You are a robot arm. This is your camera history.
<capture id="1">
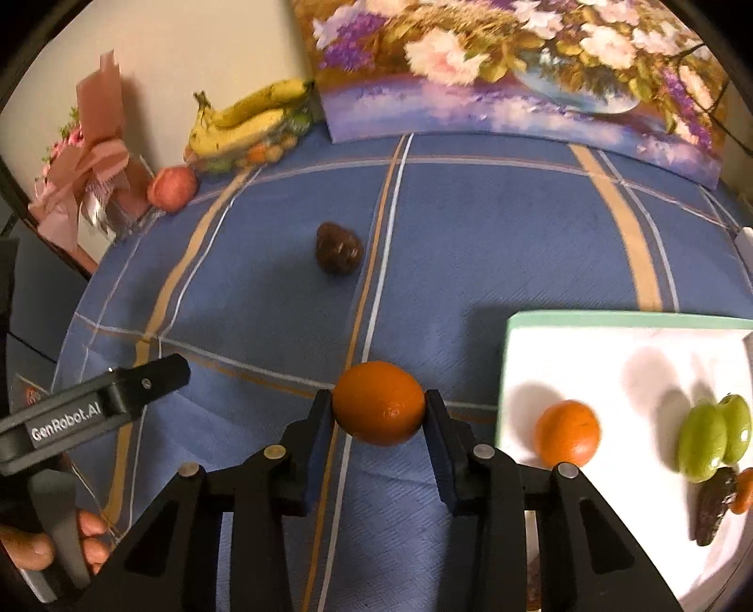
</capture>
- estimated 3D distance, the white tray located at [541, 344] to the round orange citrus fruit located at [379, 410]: 10.3 centimeters
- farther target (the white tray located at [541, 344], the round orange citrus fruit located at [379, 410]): the white tray
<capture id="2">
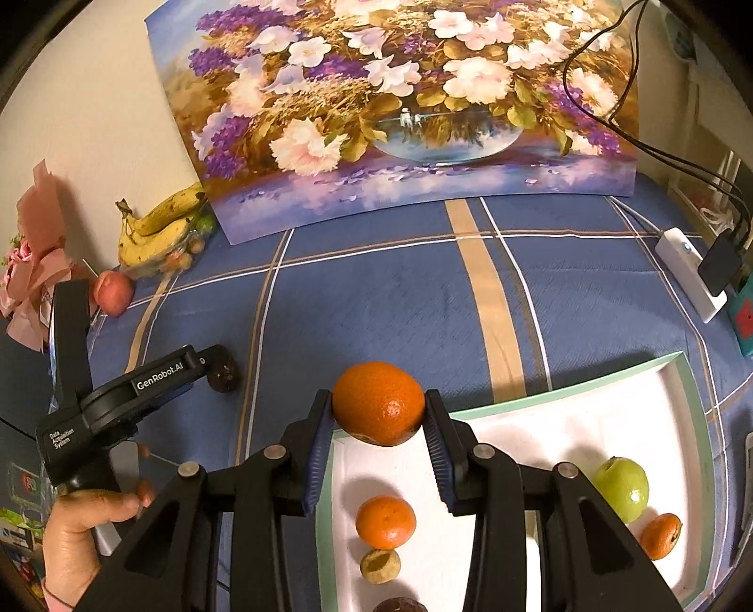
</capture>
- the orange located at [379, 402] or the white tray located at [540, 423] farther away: the white tray
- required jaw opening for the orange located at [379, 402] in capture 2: 3.6 centimeters
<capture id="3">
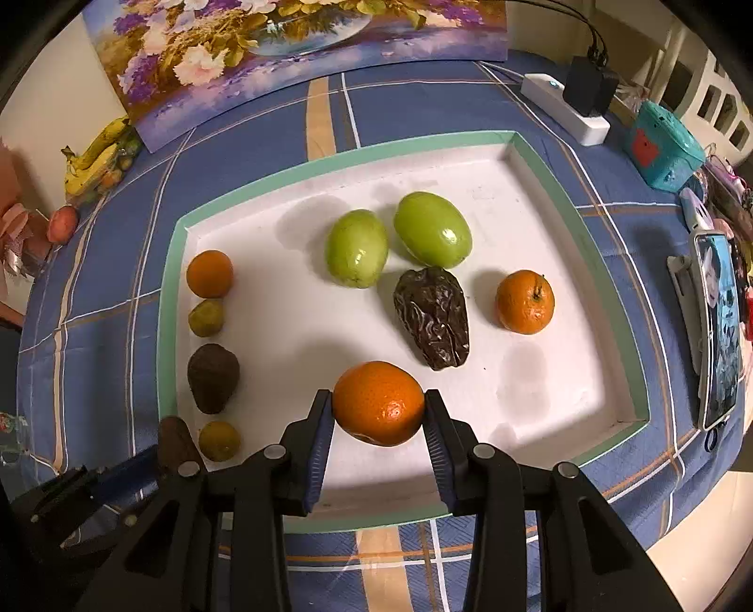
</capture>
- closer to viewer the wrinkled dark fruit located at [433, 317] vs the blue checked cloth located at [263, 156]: the wrinkled dark fruit
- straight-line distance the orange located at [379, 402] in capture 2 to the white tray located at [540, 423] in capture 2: 13.3 centimeters
